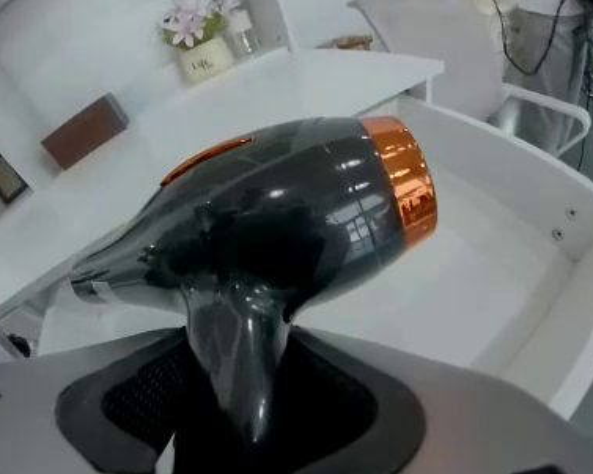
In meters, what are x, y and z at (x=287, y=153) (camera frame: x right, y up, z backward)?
(-0.003, 0.030, -0.082)

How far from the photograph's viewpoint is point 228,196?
0.080 m

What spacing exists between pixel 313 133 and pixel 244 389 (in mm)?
98

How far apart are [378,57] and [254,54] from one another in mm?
351

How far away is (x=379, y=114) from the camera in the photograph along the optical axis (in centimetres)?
29.8

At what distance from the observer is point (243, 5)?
44.7 cm

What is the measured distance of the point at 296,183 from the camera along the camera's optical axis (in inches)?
3.09

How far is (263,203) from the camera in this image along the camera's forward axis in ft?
0.255

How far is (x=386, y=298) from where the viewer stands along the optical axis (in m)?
0.223

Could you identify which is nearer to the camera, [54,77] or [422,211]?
[422,211]

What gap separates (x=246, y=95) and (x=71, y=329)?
0.410 metres

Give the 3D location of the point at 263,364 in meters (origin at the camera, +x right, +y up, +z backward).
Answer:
(-0.010, -0.046, -0.081)

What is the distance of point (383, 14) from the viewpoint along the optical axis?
34.1 centimetres

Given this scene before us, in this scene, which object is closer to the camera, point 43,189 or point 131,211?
point 131,211

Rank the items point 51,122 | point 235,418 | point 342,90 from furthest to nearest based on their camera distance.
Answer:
1. point 51,122
2. point 342,90
3. point 235,418

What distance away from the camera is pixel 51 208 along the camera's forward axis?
0.856 ft

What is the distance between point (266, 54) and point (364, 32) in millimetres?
585

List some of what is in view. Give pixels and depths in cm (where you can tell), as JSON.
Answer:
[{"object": "black hair dryer", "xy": [277, 214], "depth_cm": 7.8}, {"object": "open white drawer", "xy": [554, 237]}]
